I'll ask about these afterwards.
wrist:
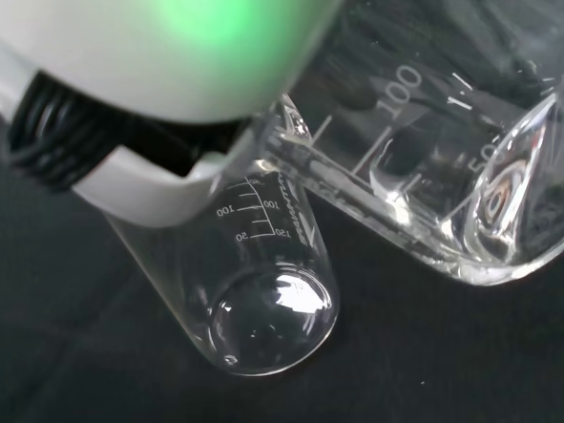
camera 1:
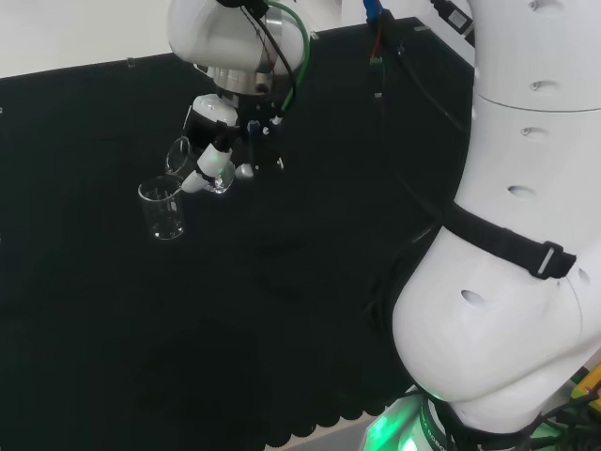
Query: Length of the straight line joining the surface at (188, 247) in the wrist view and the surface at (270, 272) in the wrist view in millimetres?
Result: About 41mm.
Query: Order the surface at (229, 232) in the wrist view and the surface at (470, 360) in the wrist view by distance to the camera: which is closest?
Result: The surface at (470, 360) in the wrist view, it seems.
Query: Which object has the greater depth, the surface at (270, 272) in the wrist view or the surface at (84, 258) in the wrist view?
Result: The more distant is the surface at (84, 258) in the wrist view.
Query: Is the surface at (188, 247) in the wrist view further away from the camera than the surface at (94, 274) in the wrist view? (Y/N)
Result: N
